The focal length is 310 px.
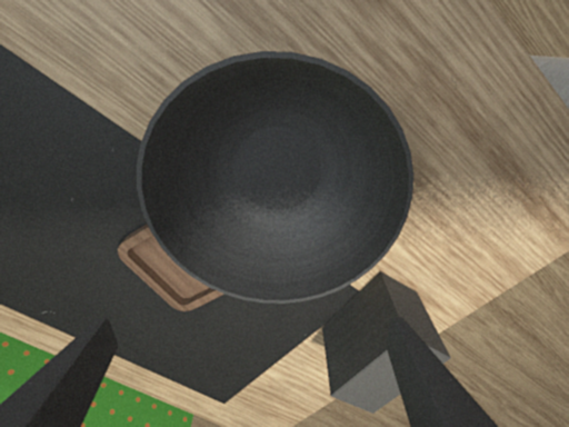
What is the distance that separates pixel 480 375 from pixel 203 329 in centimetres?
151.3

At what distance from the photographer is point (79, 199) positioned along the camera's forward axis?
0.270m

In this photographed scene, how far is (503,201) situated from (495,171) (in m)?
0.032

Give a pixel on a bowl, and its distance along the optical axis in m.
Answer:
[275, 177], 0.255 m

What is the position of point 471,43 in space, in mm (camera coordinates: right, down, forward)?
(126, -114, 212)

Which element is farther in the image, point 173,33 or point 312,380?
point 312,380

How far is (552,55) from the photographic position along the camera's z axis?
0.768m

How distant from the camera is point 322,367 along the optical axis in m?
0.380

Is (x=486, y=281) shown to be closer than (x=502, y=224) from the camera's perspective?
No

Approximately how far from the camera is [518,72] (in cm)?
22.1

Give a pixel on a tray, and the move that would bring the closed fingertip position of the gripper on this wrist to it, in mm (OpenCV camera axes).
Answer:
(163, 271), offset (-105, 15, 193)

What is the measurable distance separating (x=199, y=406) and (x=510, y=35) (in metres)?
0.507

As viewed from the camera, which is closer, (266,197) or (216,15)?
(216,15)

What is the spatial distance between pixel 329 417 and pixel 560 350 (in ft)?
3.426

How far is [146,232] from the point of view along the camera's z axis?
27.1cm

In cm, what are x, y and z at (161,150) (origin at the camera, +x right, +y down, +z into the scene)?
(-8.0, -4.1, 20.4)

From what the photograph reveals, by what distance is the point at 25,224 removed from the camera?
0.927ft

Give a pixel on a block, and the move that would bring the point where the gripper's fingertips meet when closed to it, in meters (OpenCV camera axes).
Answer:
[366,338], offset (0.083, 0.068, 0.164)

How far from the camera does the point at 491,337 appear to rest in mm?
1259

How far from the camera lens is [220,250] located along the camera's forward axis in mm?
256
